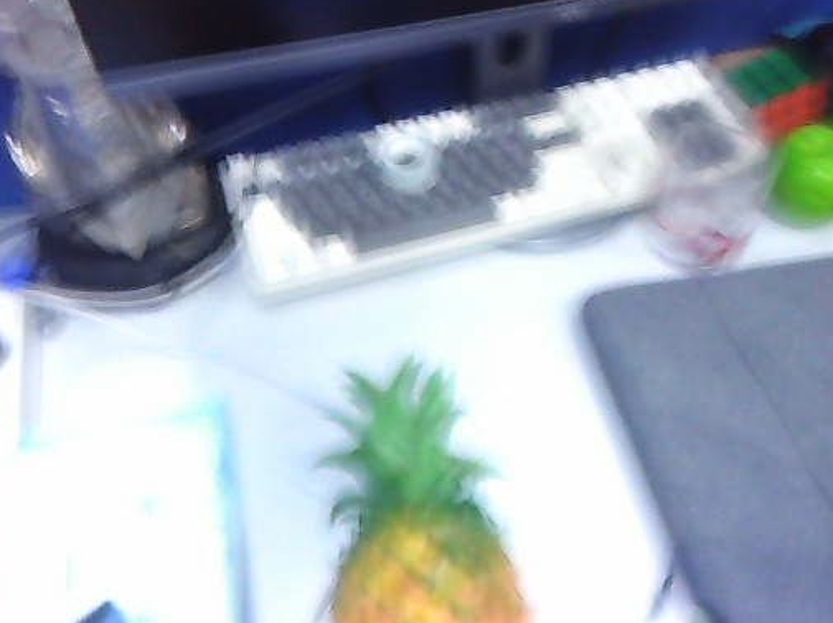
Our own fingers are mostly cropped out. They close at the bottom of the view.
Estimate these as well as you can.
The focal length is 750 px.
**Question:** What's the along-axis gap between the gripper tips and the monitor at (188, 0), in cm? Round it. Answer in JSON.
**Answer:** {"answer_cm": 40}

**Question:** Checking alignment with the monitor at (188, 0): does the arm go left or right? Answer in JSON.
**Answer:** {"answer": "left"}

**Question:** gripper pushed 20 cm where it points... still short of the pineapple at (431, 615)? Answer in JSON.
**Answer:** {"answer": false}

